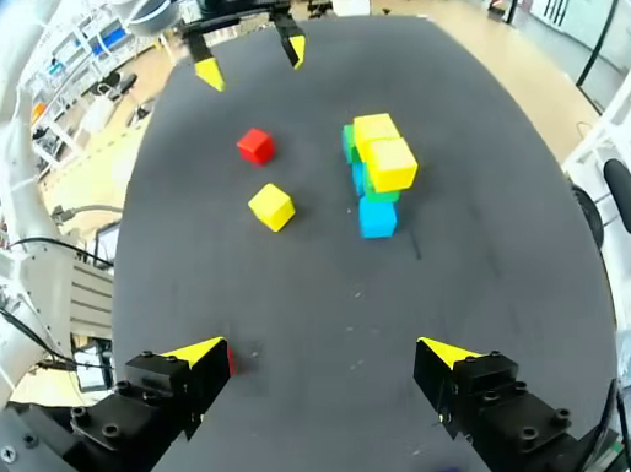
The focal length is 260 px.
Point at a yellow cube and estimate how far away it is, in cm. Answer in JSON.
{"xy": [271, 204], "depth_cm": 24.2}
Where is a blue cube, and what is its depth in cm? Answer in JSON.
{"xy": [376, 216], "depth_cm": 23.0}
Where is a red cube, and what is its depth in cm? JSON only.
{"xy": [255, 146], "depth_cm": 27.2}
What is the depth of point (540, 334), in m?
0.204
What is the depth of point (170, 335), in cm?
23.3
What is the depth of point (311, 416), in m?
0.201
